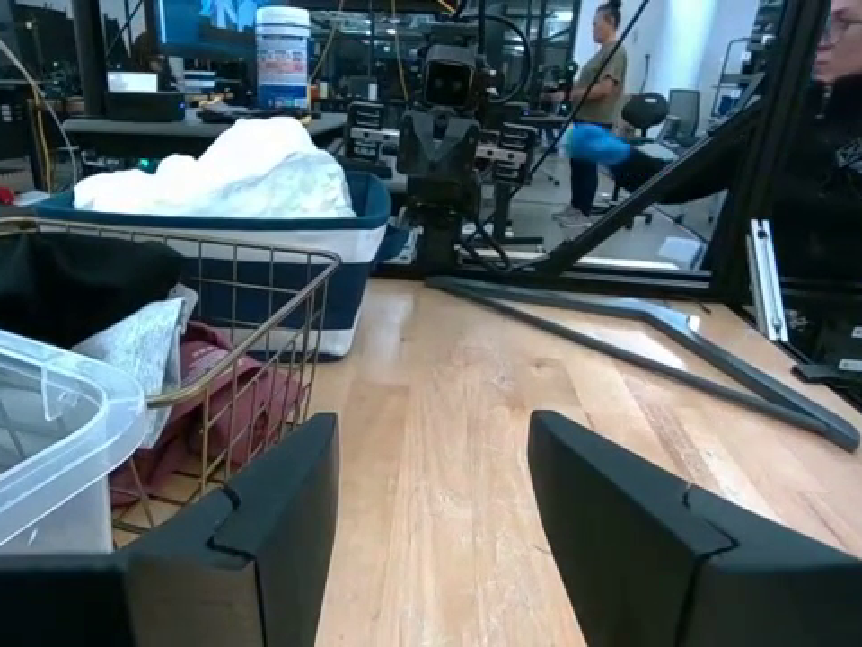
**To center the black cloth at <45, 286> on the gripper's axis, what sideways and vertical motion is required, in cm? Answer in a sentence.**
Shift 20.9 cm left and 3.8 cm down.

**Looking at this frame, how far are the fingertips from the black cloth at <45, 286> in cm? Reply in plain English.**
Distance from the fingertips to the black cloth at <45, 286>: 31.7 cm.

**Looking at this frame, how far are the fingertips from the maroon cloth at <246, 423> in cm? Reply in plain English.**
Distance from the fingertips to the maroon cloth at <246, 423>: 26.3 cm.

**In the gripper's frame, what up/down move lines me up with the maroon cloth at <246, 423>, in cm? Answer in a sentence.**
Move 11.9 cm down.

